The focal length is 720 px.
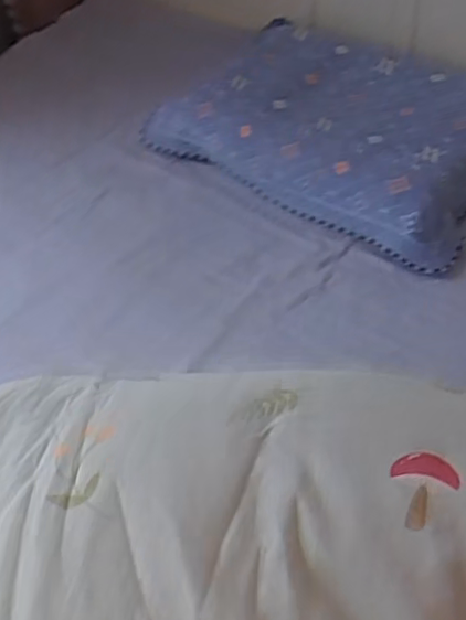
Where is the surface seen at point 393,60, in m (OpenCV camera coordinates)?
(0.341, -0.528, 1.565)

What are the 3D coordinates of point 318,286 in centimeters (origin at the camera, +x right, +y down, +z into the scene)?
(15.2, -4.1, 128.4)

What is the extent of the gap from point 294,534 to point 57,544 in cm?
12.7

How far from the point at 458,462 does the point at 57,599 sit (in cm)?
22.3

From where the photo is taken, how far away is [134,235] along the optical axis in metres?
1.448

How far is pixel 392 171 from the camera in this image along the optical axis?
1316mm

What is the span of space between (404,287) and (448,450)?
2.801 ft

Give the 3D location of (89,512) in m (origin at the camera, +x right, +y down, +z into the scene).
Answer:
(-0.079, 0.112, 0.396)

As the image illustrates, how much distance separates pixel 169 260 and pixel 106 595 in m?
1.086

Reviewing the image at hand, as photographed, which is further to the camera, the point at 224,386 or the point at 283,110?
the point at 283,110

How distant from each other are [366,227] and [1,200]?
2.559 ft

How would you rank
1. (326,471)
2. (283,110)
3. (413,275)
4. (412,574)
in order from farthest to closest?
(283,110), (413,275), (326,471), (412,574)

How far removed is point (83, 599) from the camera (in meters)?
0.351

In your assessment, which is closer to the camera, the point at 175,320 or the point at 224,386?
the point at 224,386

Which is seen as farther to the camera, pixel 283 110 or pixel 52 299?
pixel 283 110

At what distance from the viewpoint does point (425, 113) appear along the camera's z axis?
141.2cm

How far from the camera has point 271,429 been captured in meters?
0.427

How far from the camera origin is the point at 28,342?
123.6 centimetres

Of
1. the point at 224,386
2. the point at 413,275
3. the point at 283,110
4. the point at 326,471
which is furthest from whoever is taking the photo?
the point at 283,110

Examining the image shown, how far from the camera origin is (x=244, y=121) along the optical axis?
1.547 m

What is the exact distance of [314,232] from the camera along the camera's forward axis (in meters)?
1.402

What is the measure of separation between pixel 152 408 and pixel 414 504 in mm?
185

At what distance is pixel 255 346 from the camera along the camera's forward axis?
3.967 feet
